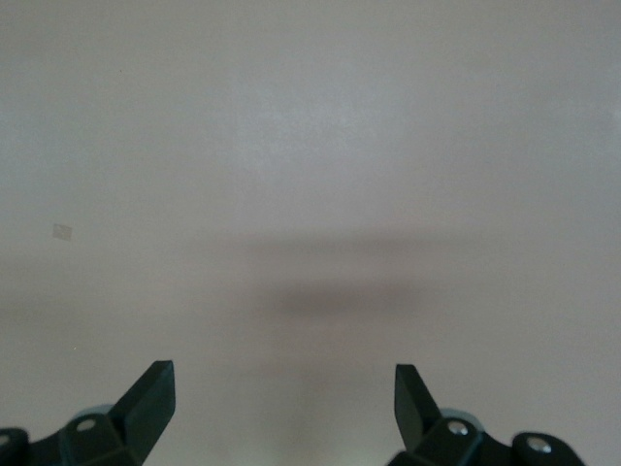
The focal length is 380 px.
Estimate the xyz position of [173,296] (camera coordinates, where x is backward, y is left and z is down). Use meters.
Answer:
(-0.594, 0.222, 0.098)

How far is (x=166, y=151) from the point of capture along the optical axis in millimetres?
558

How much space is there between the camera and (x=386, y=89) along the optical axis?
535 millimetres

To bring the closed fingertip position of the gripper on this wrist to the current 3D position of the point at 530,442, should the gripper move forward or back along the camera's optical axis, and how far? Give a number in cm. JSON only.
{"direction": "back", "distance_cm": 6.6}

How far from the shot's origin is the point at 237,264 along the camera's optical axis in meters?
0.58

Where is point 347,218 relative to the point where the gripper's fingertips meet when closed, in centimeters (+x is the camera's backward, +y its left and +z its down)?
(-40.3, -6.3, -8.3)

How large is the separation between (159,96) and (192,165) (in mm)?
109

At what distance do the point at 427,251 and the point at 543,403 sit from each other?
0.32 metres

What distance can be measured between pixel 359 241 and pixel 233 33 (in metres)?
0.35

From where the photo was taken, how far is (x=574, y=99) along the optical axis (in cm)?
53.0

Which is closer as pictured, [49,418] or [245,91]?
[245,91]

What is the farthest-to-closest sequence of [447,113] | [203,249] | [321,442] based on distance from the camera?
[321,442], [203,249], [447,113]

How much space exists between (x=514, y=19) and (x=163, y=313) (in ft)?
2.21

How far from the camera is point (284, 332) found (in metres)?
0.60

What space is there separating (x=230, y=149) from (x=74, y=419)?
47.7 centimetres

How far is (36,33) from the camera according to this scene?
1.761ft

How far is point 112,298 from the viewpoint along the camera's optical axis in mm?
597

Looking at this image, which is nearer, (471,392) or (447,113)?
(447,113)

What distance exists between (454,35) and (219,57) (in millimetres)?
333

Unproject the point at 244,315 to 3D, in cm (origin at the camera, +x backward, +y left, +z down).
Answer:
(-59.5, 10.9, 12.8)

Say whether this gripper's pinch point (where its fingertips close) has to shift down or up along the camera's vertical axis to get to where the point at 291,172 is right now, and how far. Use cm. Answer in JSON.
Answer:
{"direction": "up", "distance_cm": 15.2}

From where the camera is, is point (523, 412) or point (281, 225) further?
point (523, 412)

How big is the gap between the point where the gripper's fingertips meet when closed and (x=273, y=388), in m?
0.49

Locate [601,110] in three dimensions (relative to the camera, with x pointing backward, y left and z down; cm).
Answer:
(-53.1, -41.2, -17.8)

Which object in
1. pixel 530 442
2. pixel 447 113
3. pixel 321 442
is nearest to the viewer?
pixel 530 442

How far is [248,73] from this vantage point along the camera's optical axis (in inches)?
21.13

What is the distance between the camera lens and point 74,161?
0.56m
